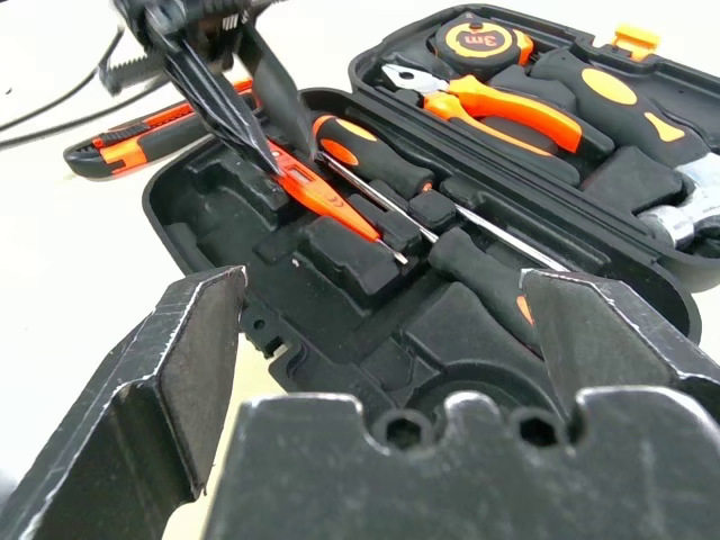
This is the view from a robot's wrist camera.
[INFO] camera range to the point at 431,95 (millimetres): 267
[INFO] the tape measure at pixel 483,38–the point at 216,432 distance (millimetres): 306
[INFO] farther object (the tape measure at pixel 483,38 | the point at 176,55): tape measure at pixel 483,38
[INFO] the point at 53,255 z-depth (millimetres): 247
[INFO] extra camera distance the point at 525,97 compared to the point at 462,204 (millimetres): 34
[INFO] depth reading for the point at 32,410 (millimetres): 195
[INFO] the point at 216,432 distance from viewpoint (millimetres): 77
